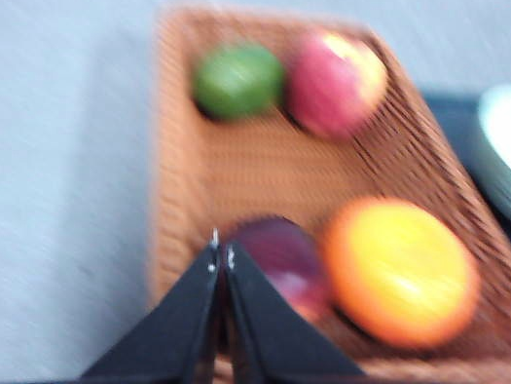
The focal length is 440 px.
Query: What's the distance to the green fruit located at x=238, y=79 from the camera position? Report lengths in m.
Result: The camera sees the green fruit located at x=238, y=79 at a depth of 0.324 m.
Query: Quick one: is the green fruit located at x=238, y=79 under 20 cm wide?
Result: Yes
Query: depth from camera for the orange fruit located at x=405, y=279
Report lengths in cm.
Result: The distance from the camera to the orange fruit located at x=405, y=279 is 21.9 cm.
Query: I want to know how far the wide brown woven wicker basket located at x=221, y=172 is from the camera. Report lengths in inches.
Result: The wide brown woven wicker basket located at x=221, y=172 appears at a camera distance of 12.8 in.
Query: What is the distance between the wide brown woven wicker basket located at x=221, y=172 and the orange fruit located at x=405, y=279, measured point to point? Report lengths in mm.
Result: The segment joining the wide brown woven wicker basket located at x=221, y=172 and the orange fruit located at x=405, y=279 has a length of 148 mm.
